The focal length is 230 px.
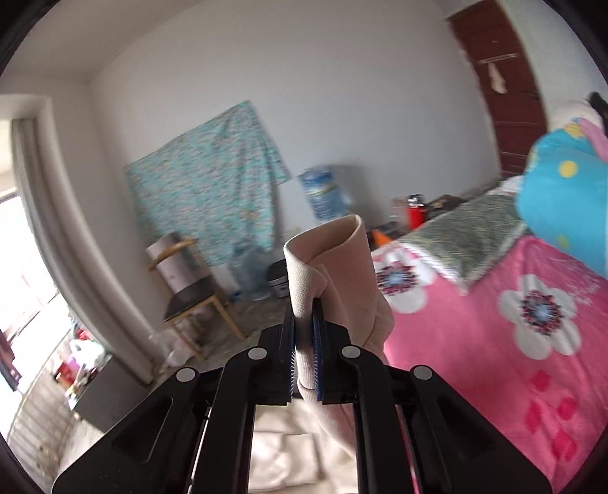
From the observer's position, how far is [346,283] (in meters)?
0.137

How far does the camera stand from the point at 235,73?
1379 millimetres

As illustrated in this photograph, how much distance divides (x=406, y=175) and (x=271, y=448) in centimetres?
208.0

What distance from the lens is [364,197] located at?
1864mm

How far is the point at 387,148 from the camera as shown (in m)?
1.731

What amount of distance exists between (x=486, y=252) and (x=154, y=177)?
7.013ft

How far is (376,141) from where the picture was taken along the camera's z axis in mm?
1703

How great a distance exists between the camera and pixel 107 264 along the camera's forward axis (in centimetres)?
124.4

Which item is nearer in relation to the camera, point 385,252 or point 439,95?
point 385,252

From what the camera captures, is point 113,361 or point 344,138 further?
point 344,138

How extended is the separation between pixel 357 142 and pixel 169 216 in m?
1.672

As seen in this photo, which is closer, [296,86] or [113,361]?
[113,361]

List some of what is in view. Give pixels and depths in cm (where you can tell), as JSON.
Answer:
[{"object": "pink flowered blanket", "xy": [494, 341]}, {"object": "hanging teal cloth", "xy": [212, 190], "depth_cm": 172.0}, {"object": "blue pillow", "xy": [566, 205]}, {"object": "cream sleeve", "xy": [352, 281]}, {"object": "wooden chair", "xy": [189, 296], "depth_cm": 137.6}]

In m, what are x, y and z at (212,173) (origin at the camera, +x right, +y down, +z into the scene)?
(-0.696, -0.617, 1.670)

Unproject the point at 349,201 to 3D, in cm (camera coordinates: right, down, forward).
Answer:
(39.4, -41.2, 186.7)

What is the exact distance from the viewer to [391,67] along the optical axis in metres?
1.459

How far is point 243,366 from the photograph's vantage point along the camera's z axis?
0.072 metres

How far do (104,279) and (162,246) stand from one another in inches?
22.37
